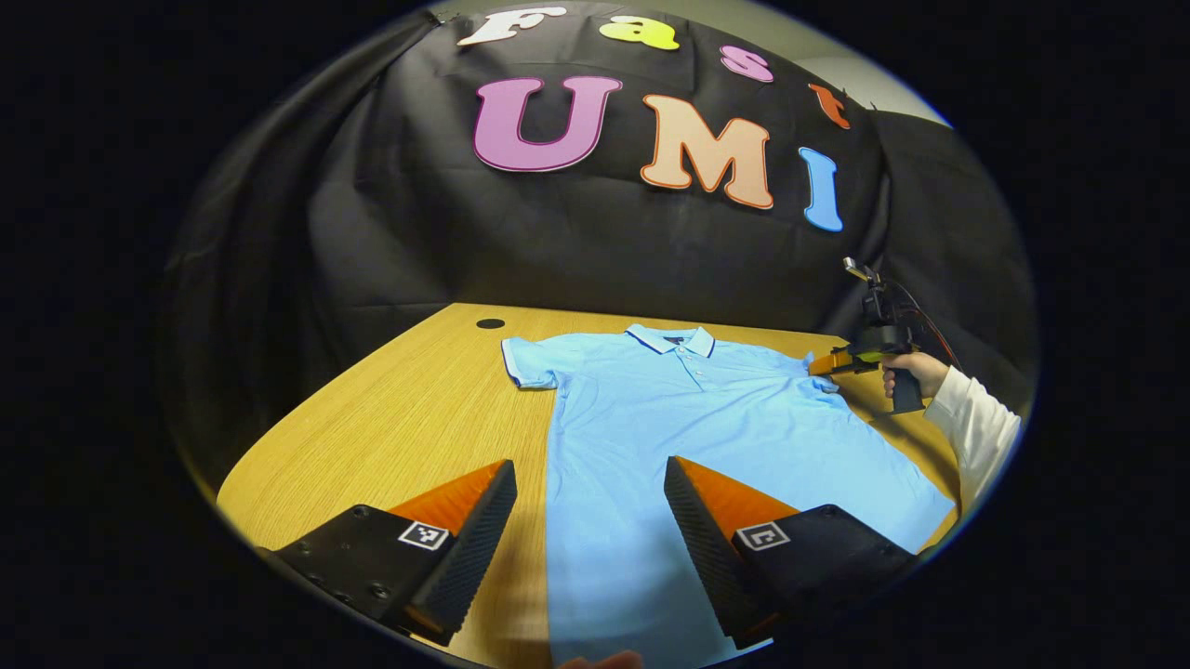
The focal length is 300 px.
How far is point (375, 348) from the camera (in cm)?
57.7
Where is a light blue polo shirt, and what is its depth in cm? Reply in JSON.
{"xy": [667, 391], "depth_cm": 34.3}
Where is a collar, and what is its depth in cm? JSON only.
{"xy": [700, 342], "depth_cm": 48.7}
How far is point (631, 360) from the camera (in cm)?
42.2
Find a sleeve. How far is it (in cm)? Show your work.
Pixel: (543, 359)
Endpoints: (504, 363), (582, 361)
Span in the image = √((582 − 504)² + (363 − 361)²) = 78 px
True span ≈ 10.3 cm
Distance = focal length × true span ÷ span in the image = 300 × 10.3 ÷ 78 = 39.6 cm
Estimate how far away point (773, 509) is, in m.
0.081
